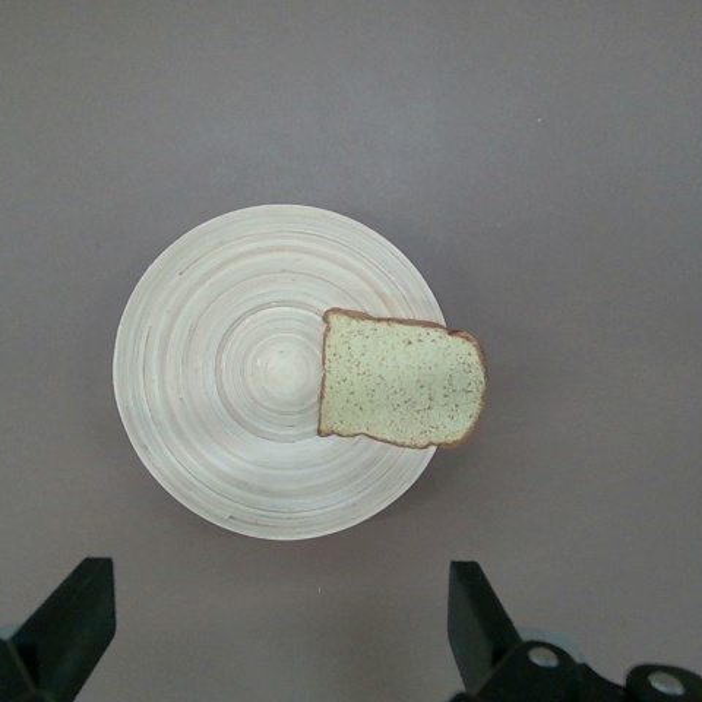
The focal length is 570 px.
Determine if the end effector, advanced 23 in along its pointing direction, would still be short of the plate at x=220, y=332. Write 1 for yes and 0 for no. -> 0
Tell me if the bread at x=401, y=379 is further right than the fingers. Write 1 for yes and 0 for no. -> 1
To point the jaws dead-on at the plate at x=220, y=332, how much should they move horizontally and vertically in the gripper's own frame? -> 3.2 in to the left and 2.1 in up
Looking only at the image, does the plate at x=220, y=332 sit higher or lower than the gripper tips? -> higher
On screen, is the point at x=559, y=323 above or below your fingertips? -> above
